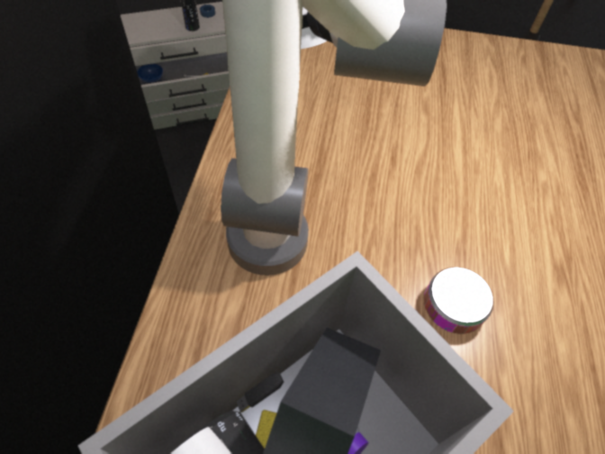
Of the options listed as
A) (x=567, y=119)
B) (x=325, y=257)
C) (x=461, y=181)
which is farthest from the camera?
(x=567, y=119)

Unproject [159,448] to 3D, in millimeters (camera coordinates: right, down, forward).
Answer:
(-143, 221, 476)

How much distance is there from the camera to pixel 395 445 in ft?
1.783

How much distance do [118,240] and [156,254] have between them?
0.316 m

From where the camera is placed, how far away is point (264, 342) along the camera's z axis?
1.508 ft

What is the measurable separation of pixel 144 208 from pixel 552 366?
3.926ft

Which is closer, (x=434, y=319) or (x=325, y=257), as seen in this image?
(x=434, y=319)

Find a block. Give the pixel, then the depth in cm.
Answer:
(325,398), 38.9 cm

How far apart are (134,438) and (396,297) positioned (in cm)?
26.7

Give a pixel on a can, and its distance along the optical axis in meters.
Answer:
(458, 300), 0.614 meters

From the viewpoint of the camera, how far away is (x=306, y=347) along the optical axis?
57.5cm

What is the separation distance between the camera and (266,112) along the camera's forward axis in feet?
1.491

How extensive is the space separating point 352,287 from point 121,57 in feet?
3.126

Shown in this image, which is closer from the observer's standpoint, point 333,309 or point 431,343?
point 431,343

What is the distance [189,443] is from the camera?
367 mm

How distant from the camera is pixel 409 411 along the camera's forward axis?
1.854ft

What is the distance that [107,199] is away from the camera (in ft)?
3.987

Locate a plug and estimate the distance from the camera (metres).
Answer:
(260, 392), 0.472 metres

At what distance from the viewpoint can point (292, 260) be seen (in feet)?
2.126

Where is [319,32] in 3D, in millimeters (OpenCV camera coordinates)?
(20, -239, 587)
